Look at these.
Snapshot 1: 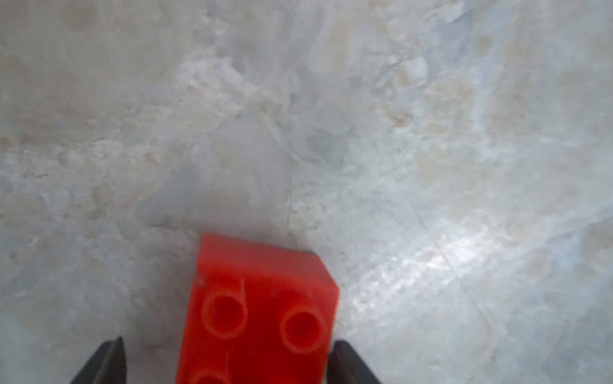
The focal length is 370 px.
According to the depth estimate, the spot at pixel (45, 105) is 8.2cm from the camera.
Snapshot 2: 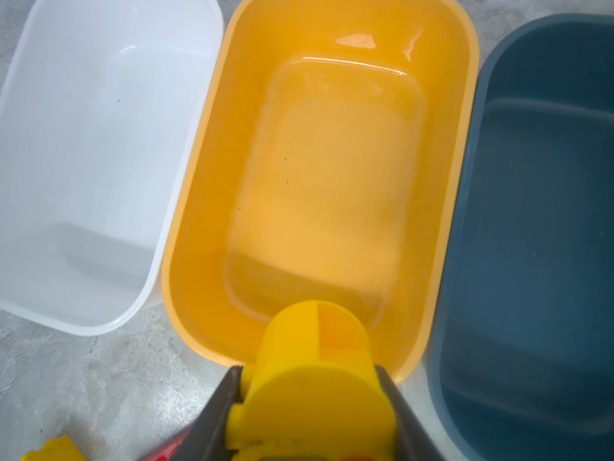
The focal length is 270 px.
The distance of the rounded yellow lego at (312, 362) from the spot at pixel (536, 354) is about 21.5cm.
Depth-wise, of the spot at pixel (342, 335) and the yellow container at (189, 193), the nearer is the spot at pixel (342, 335).
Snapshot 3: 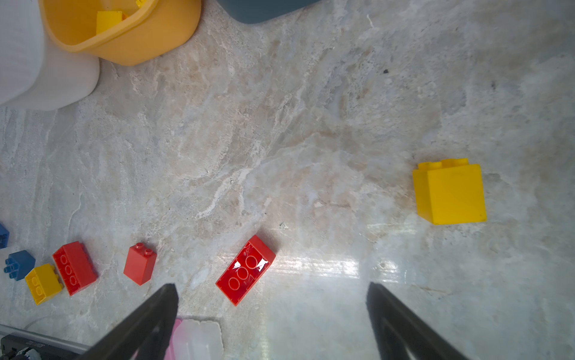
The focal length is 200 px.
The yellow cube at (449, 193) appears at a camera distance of 14.5cm.
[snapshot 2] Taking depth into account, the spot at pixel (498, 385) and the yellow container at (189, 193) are 24.9cm apart.
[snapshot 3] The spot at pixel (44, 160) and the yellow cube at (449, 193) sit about 53.1cm from each other.
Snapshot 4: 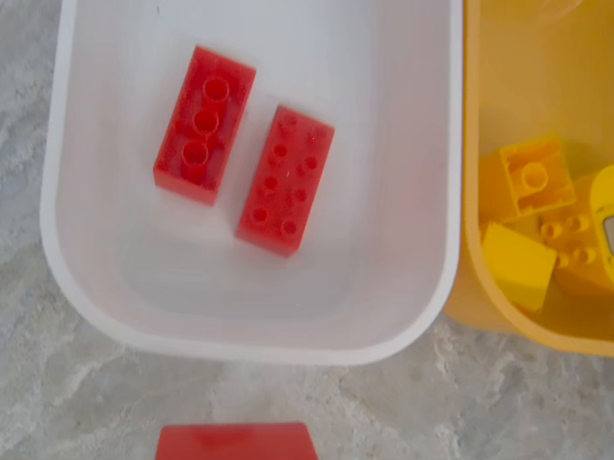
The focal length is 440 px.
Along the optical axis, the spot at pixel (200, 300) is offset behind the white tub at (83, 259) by 5.2cm.
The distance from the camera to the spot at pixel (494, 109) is 29.3cm.
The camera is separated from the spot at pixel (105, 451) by 19.1cm.
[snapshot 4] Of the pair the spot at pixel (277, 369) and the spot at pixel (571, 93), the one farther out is the spot at pixel (571, 93).
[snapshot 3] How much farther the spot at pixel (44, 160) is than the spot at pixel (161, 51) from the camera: 9.6cm.
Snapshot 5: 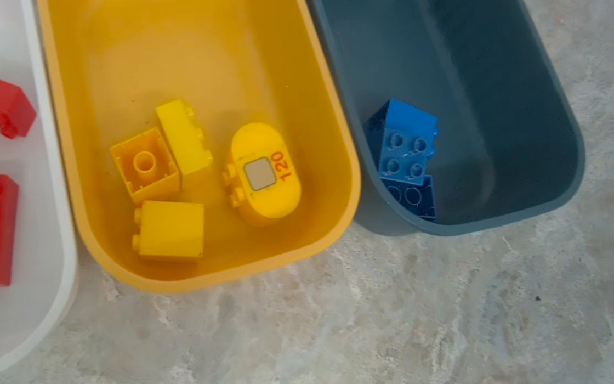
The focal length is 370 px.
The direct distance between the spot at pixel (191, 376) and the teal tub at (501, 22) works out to 33.5cm.
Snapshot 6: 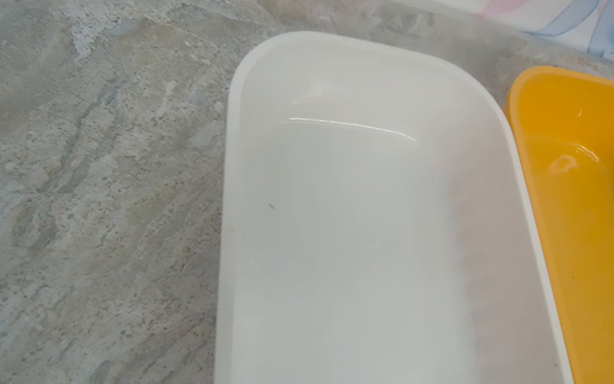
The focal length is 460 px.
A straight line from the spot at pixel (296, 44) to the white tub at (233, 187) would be 8.5cm long.
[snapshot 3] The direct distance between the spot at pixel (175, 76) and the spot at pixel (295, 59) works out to 14.5cm.
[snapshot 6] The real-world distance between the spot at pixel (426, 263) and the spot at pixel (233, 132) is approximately 14.4cm.
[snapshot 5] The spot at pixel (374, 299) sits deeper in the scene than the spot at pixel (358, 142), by 4.9cm.
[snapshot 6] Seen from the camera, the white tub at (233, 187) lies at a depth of 20.0cm.
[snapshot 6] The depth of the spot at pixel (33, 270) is 23.3cm.
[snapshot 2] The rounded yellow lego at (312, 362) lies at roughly 6.6cm from the camera.
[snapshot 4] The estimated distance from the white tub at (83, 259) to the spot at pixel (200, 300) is 6.7cm.
